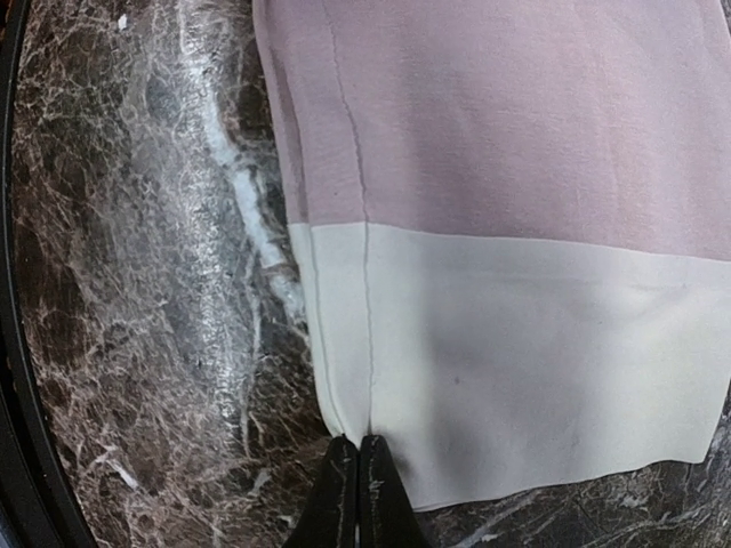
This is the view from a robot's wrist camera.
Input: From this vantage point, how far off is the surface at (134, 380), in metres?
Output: 0.091 m.
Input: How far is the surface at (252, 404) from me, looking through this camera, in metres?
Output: 0.093 m.
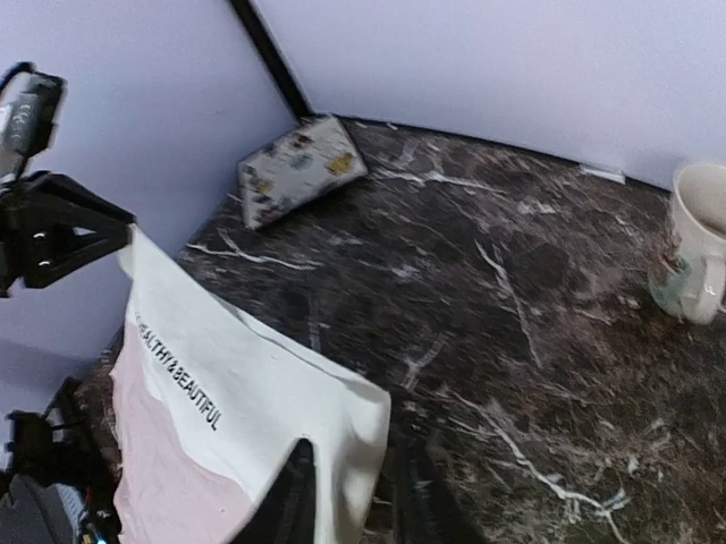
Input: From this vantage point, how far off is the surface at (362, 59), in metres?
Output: 0.577 m.
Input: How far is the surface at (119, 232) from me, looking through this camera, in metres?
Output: 0.221 m.
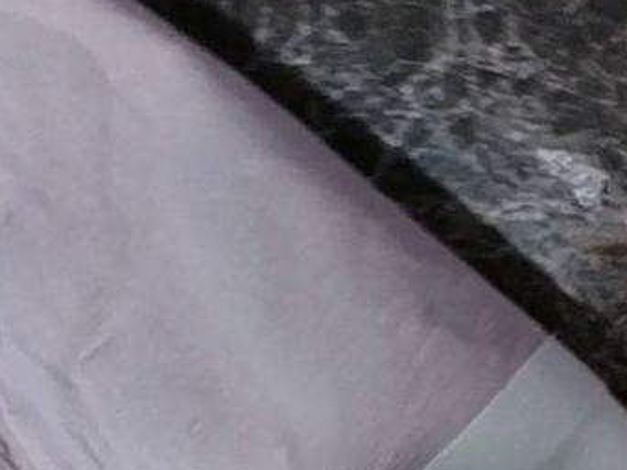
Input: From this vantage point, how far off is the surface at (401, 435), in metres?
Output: 0.089 m.
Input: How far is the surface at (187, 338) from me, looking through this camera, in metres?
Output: 0.114 m.
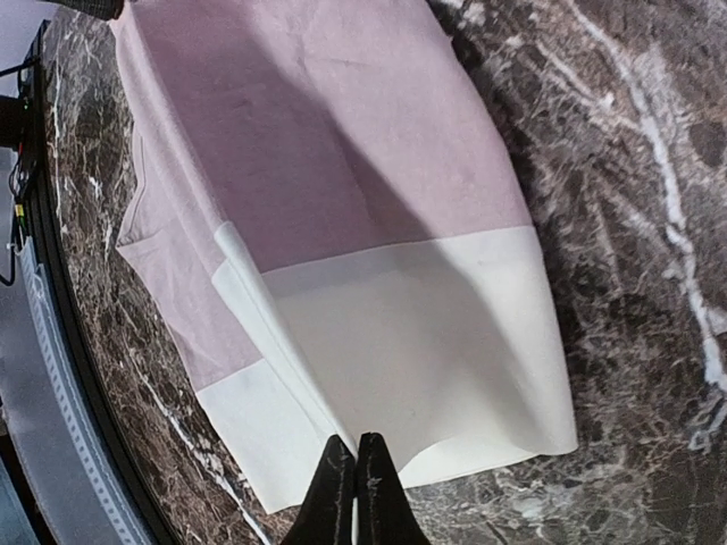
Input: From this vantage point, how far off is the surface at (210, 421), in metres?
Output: 0.189 m.
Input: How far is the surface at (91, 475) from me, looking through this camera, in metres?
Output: 0.282 m.
